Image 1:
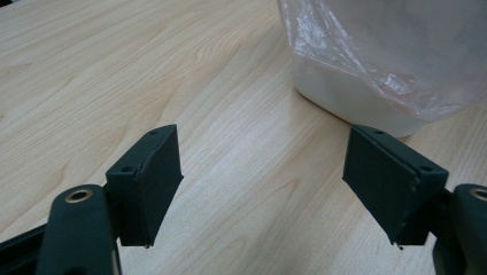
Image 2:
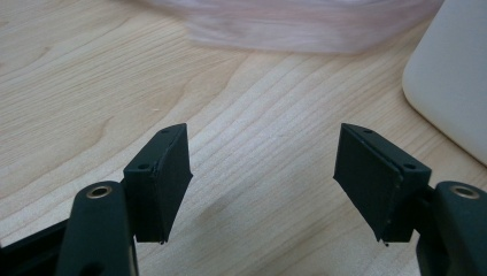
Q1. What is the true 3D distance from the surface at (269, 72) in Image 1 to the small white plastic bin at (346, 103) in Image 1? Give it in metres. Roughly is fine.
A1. roughly 0.08 m

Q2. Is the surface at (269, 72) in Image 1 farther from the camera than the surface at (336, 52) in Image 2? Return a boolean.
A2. true

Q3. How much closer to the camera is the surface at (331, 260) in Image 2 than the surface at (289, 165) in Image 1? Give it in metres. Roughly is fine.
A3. 0.06 m

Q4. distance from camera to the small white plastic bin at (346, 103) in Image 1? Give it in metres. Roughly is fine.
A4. roughly 0.17 m

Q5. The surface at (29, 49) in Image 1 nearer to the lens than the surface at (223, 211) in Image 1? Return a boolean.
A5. false

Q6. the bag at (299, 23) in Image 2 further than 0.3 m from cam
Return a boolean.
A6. false

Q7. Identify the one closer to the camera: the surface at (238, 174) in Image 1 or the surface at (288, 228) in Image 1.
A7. the surface at (288, 228) in Image 1

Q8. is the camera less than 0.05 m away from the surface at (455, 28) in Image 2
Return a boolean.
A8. false

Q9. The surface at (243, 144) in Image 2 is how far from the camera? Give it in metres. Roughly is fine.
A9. roughly 0.14 m

